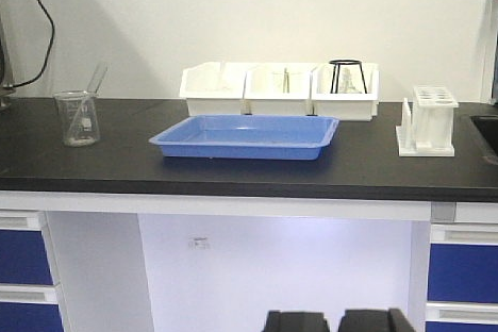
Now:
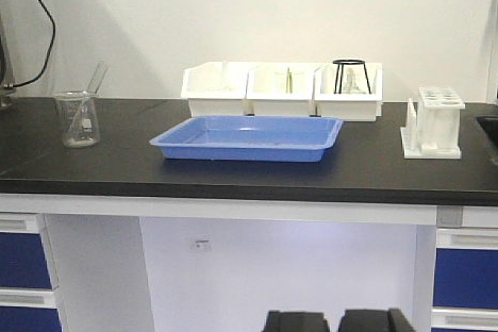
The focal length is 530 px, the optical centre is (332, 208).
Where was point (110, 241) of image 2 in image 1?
[109, 238]
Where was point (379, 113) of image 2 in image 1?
[375, 112]
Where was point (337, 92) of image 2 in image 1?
[334, 91]
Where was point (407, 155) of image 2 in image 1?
[401, 153]
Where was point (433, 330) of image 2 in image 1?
[427, 324]
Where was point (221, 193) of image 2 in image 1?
[220, 190]
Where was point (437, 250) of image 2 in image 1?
[431, 245]
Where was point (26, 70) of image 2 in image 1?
[25, 71]
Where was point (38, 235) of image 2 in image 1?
[40, 232]
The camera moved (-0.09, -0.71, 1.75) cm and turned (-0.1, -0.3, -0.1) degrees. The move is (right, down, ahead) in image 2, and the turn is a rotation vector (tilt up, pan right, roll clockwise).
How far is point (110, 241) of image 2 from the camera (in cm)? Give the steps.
Match in image 1: (109, 238)
Lens distortion: small
Without the rotation = (109, 238) rotated by (0.1, 0.3, 0.1) degrees = (112, 237)
Shift in y = 237 - 241 = -4 px, too small to triangulate
Depth by eye ~ 113.6 cm
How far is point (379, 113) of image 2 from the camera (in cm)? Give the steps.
Match in image 1: (375, 112)
Lens distortion: small
Without the rotation = (375, 112) rotated by (0.1, 0.3, 0.1) degrees = (378, 111)
Shift in y = 111 - 113 = -2 px, too small to triangulate
Depth by eye ~ 126.0 cm
